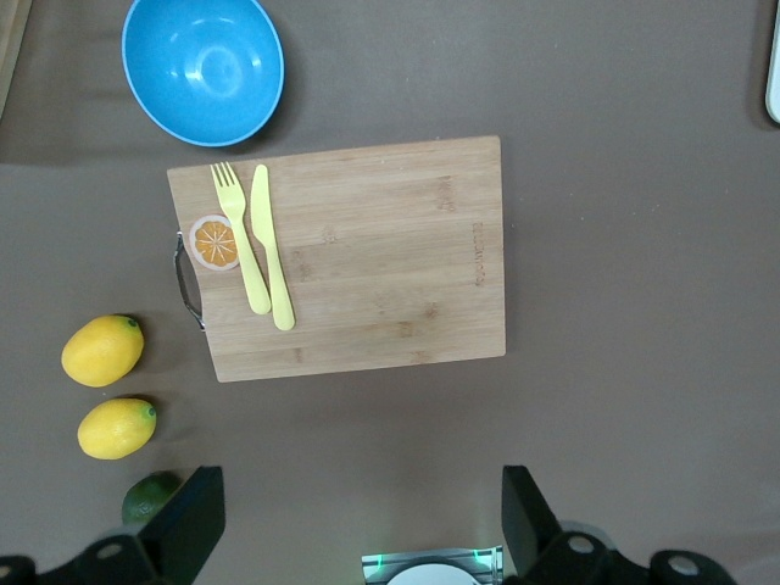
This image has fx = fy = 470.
- Need to align with the orange seen at (212, 243): what's my horizontal and vertical correction, in cm?
= left by 17.4, up by 9.0
- Give me the depth of the orange seen at (212, 243). (in cm) Just the number.
= 47.8
